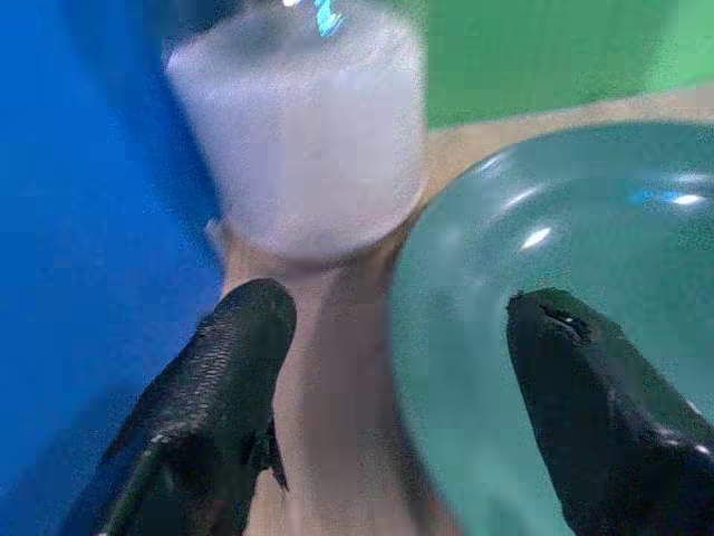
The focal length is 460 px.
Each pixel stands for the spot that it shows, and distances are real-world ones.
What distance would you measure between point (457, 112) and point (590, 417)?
243 millimetres

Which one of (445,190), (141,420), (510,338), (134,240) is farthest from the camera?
(445,190)

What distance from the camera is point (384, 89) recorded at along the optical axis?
0.172m

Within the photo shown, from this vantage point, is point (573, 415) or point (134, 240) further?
point (134, 240)

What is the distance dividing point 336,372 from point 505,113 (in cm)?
20.0

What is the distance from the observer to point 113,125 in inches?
5.86

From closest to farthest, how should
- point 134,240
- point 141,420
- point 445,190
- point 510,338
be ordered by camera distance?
point 141,420 < point 510,338 < point 134,240 < point 445,190

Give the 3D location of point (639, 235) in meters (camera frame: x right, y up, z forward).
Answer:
(0.127, 0.015, 0.206)

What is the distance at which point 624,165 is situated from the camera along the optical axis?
0.214 meters

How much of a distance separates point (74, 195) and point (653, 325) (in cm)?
20.9

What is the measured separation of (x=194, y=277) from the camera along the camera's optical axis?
199 millimetres

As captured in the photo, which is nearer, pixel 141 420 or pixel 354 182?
pixel 141 420

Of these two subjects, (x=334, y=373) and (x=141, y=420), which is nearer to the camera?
(x=141, y=420)

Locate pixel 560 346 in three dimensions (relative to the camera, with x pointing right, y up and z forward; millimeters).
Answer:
(34, -13, 76)

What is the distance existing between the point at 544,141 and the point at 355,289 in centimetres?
11.3

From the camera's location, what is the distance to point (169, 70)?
16.4 cm

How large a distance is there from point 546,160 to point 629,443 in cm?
17.8

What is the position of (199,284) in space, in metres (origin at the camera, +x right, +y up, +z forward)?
(-0.072, -0.008, 0.202)

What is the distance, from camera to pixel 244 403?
7.1 cm

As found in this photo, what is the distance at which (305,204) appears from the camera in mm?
181

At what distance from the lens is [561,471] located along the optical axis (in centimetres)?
7.6

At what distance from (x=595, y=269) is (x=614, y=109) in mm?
146

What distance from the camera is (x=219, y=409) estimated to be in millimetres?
63
